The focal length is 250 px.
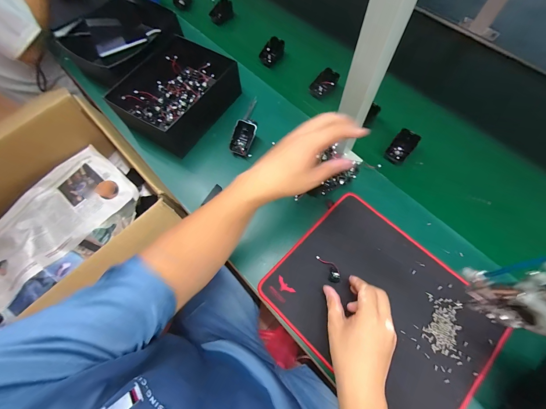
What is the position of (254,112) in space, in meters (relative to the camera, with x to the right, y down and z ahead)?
(-0.043, -0.221, 0.597)

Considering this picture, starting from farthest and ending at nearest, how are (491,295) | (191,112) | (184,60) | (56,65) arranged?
(56,65) → (184,60) → (191,112) → (491,295)

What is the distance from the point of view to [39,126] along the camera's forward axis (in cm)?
51.5

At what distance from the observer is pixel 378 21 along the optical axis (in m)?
0.286

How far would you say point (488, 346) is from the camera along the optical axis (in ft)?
1.300

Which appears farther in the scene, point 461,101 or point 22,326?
point 461,101

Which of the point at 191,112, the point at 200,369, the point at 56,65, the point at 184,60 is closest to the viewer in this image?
the point at 200,369

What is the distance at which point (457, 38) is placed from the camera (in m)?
0.647

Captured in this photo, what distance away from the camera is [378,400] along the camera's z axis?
0.302 m

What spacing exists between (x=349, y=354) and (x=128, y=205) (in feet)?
1.896

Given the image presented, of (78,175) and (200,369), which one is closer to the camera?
(200,369)

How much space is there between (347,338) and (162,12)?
78.6cm

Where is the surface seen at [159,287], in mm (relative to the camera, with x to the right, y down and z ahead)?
(-146, 107, 322)

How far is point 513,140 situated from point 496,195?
28.1cm

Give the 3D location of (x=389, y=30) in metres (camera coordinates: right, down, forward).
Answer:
(0.133, -0.199, 0.285)

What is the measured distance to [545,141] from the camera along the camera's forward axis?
1.982 ft

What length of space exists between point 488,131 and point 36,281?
1159 millimetres

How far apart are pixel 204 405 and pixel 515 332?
47.9 centimetres

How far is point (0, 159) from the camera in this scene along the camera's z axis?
1.594 ft

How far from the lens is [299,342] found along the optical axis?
41.4 cm

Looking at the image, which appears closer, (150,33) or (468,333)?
(468,333)

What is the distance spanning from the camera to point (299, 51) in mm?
856

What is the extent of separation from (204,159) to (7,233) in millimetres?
459
